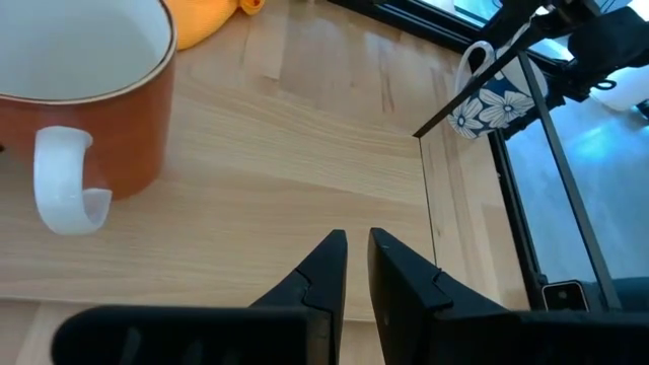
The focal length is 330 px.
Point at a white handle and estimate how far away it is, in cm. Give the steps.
Location: (73, 207)
Edge pixels: (72, 128), (72, 234)
Apparent span = 234 - 128 = 106 px
Actual span: about 4.6 cm
Depth = focal length * actual span / apparent span = 330 * 4.6 / 106 = 14.3 cm
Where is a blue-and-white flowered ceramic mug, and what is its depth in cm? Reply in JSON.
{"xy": [501, 101], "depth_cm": 40.9}
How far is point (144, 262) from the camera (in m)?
0.217
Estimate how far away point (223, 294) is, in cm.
22.7
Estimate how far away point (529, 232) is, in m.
0.437
